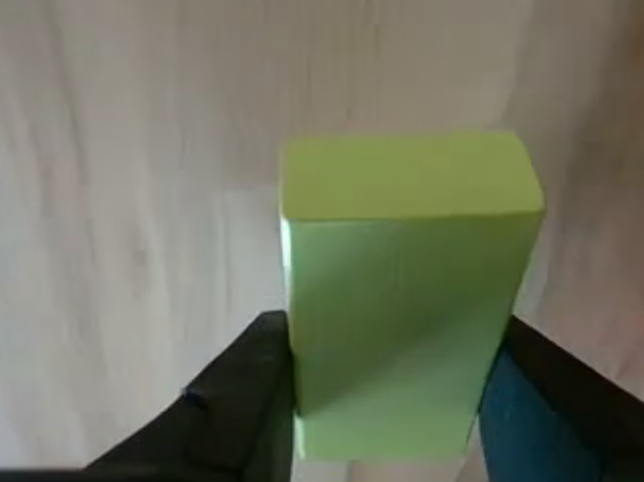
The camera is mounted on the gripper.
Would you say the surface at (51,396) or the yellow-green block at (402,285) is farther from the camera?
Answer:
the surface at (51,396)
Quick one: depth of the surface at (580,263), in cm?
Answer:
About 11.4 cm.
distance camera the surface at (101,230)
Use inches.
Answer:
Around 4.0 in.
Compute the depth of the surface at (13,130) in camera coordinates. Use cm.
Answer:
8.9 cm.
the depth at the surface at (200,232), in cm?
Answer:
Close to 10.4 cm.
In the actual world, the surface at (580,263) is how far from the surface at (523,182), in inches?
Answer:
About 1.9 in apart.
